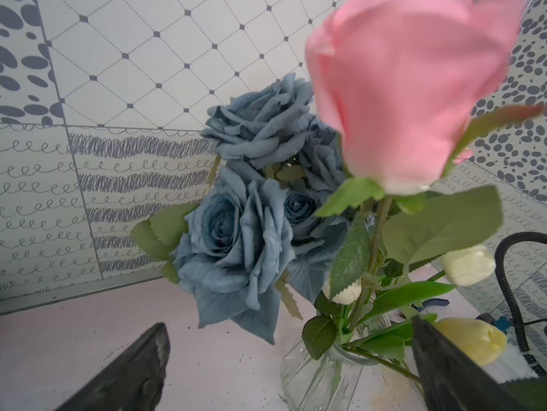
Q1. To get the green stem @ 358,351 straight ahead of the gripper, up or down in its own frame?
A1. down

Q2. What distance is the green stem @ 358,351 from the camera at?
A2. 263 mm

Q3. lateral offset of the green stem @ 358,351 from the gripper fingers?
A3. 72 mm right

